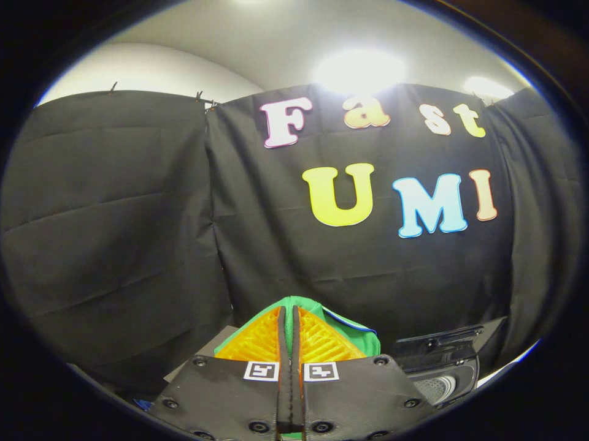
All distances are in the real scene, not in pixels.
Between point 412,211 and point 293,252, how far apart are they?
600mm

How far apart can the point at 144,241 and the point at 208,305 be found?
1.514ft

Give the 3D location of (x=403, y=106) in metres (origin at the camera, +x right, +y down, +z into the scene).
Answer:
(0.569, -0.695, 0.774)

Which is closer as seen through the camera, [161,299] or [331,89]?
[161,299]

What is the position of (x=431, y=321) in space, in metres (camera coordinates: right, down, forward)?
(0.762, 0.633, 0.779)

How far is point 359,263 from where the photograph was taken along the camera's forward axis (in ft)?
2.88

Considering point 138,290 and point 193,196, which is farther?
point 193,196

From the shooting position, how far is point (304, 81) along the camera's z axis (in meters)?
2.07

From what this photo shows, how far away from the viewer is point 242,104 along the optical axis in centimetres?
90.6

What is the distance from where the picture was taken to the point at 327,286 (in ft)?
3.00

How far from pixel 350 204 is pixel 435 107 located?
86.3cm

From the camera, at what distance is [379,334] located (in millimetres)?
847

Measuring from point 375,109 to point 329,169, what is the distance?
0.47 metres

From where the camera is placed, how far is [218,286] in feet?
2.87

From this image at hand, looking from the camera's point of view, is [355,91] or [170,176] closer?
[170,176]

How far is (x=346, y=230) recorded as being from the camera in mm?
887

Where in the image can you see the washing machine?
(438, 361)

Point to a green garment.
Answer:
[353,327]

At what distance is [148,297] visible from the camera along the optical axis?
1.910 ft
